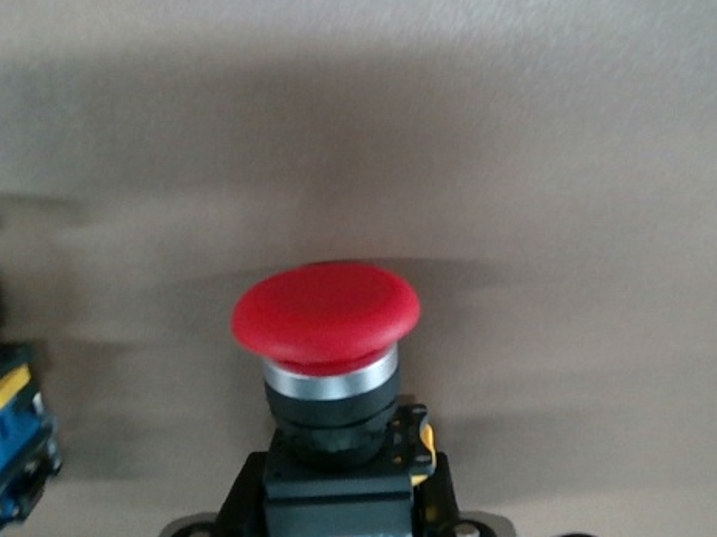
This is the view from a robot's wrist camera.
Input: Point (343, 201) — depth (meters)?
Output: The depth is 0.135 m.
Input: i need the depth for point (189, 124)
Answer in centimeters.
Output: That's 13.1 cm.
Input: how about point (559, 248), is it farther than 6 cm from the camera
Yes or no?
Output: Yes
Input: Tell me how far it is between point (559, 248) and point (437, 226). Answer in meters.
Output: 0.029 m
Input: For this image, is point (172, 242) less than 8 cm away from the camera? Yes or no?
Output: No
